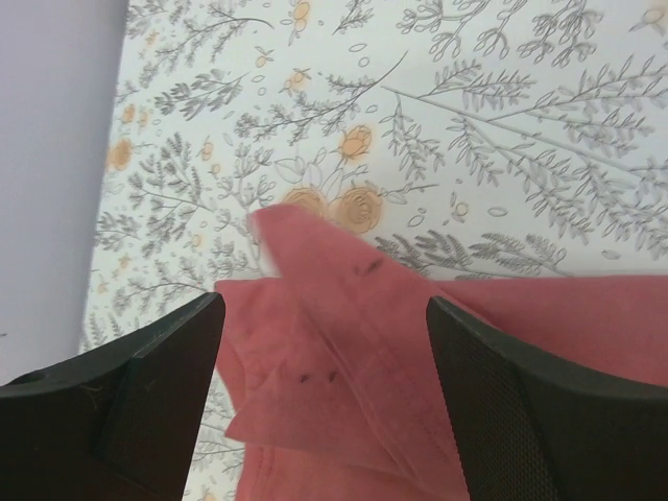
<question>Gripper needs to go left or right to reach the floral cloth at pixel <481, 136>?</question>
<answer>right</answer>
<question>How far forward, along the gripper's axis, is the floral cloth at pixel <481, 136> from the tips of the jaws? Report lengths in centimetres. No need to be exact.</question>
<answer>around 9 cm</answer>
